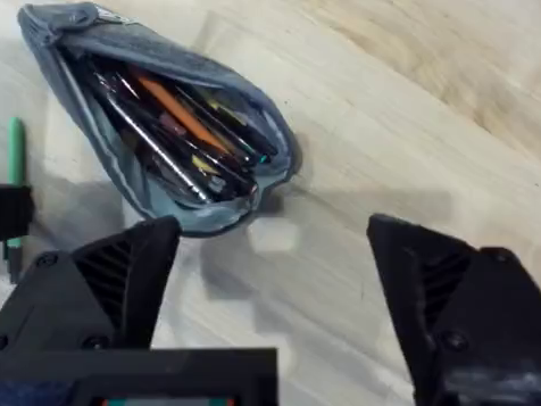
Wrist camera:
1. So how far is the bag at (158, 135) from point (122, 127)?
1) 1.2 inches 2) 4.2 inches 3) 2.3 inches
1
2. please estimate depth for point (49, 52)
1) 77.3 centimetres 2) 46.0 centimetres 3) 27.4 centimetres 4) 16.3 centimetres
3
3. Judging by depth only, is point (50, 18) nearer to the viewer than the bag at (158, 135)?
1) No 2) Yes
2
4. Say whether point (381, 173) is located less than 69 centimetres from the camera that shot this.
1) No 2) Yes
2
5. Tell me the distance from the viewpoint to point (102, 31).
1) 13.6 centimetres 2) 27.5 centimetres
2
